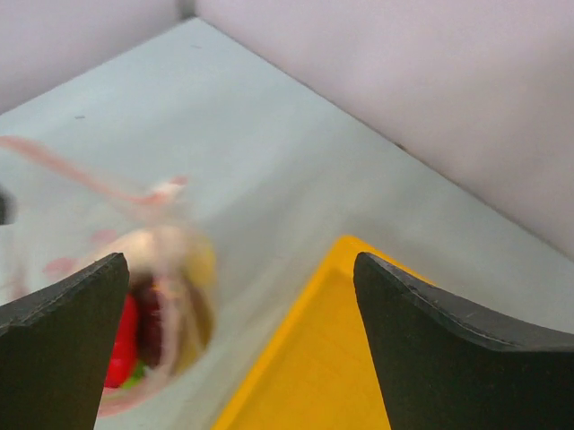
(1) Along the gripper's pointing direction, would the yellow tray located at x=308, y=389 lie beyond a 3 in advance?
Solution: No.
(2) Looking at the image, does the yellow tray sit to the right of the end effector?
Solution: Yes.
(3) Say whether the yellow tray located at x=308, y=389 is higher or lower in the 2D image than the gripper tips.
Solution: Lower.
